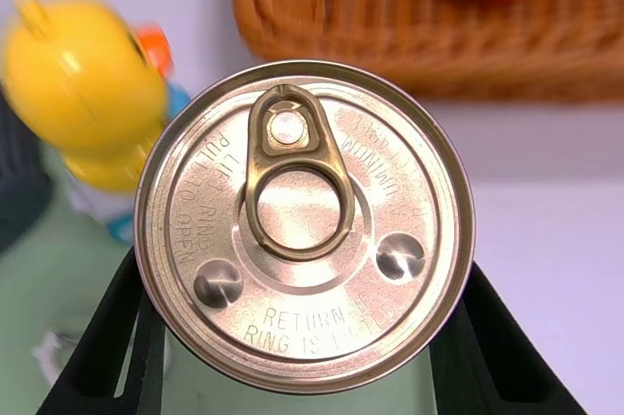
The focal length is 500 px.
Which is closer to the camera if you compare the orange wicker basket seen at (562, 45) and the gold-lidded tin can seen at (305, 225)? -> gold-lidded tin can
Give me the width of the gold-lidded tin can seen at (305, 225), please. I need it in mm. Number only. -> 71
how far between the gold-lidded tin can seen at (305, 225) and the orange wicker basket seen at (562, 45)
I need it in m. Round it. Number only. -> 0.17
